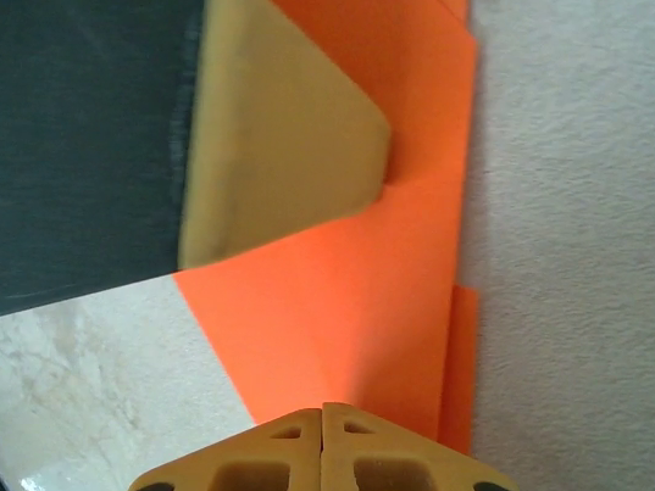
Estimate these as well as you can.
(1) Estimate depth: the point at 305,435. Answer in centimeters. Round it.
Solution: 8 centimeters
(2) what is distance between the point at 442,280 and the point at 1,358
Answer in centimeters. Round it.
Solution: 30 centimeters
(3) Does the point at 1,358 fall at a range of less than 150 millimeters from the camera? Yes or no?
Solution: no
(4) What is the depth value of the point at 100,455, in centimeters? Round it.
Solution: 21 centimeters
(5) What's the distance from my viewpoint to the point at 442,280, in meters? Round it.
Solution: 0.09 meters
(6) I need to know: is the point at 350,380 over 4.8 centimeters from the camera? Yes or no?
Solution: yes
